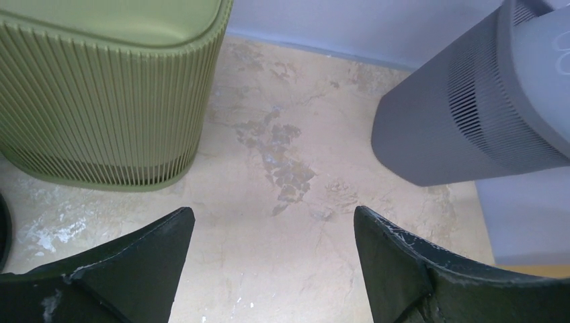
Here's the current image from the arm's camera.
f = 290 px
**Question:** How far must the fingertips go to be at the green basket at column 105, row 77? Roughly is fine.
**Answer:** 13 centimetres.

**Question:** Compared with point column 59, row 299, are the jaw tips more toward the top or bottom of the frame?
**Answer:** Top.

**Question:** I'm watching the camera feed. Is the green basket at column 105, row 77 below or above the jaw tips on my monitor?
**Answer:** Above.

